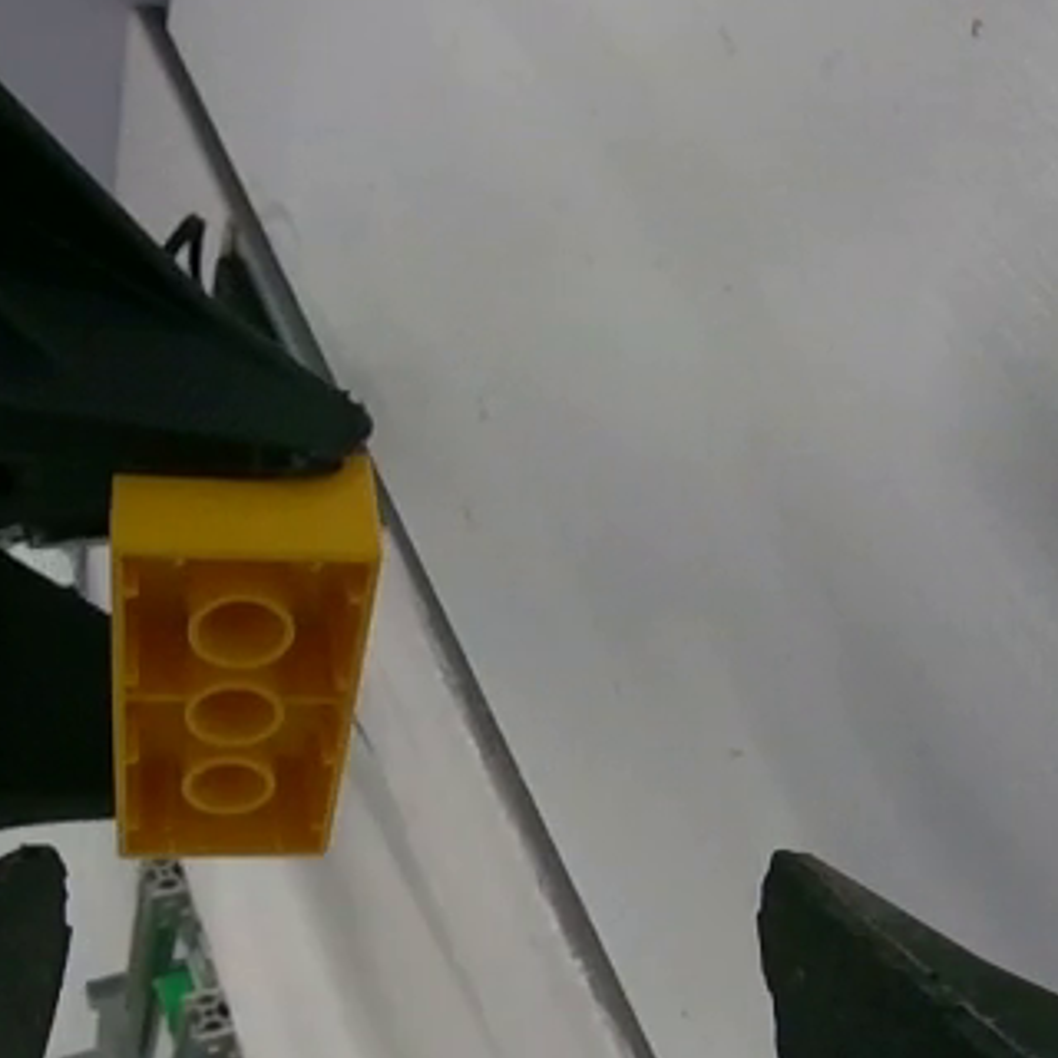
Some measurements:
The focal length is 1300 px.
Any idea how wide the block is? Tell me briefly.
=> 3.0 centimetres
Give the depth of the block relative to the camera. Tell me briefly.
=> Its depth is about 15.4 centimetres.
